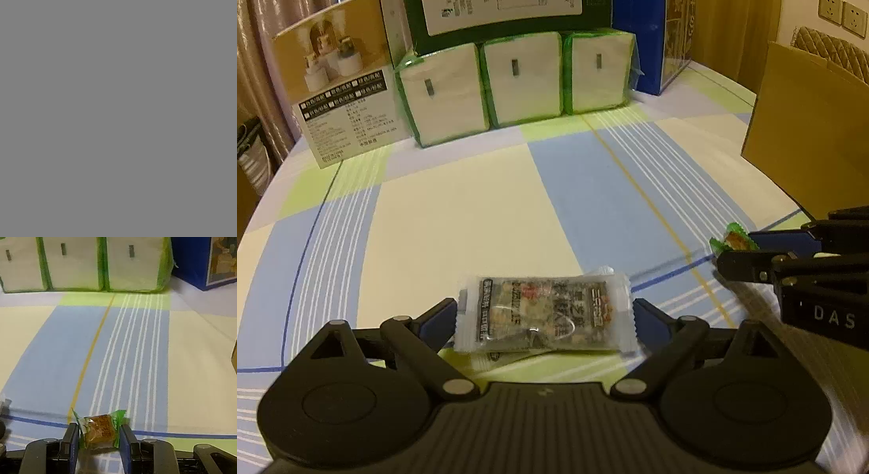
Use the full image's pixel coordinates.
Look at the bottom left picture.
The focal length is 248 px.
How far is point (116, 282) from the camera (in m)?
0.33
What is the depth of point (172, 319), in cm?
28.0
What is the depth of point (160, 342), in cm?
25.1
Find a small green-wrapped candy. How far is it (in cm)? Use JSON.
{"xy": [99, 429], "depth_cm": 15.1}
